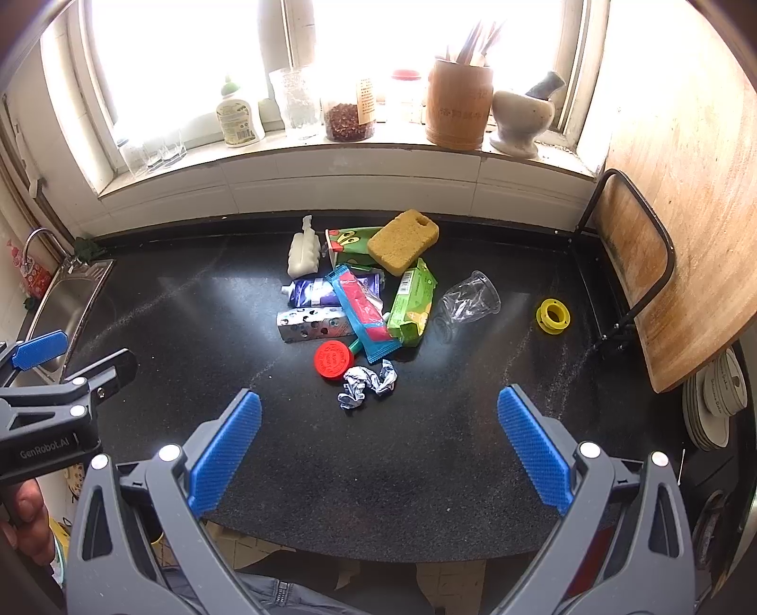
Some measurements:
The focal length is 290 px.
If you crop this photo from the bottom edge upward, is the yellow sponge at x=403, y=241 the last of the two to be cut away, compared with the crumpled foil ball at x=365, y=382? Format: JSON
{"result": "yes"}
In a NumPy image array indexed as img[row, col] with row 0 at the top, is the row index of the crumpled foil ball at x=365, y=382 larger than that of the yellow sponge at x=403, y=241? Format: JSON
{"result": "yes"}
